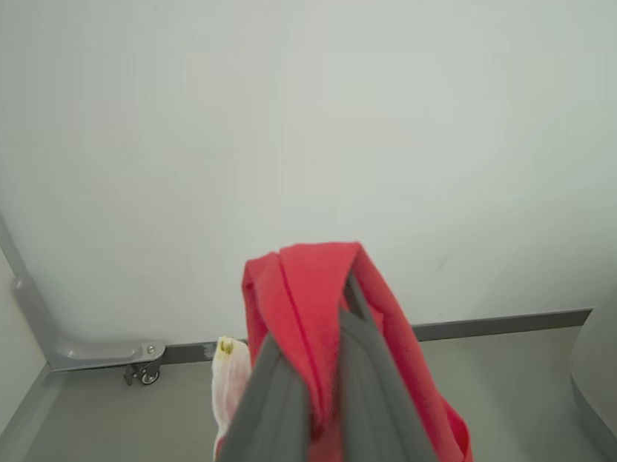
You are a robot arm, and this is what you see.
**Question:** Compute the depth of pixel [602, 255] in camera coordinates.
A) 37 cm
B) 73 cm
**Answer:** B) 73 cm

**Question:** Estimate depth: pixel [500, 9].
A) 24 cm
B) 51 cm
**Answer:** B) 51 cm

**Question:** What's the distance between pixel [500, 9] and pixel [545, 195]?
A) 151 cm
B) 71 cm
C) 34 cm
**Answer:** C) 34 cm

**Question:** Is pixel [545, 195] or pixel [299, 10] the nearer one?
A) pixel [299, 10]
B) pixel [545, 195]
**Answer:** A) pixel [299, 10]

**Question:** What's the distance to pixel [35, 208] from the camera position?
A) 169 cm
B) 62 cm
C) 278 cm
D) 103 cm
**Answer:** B) 62 cm

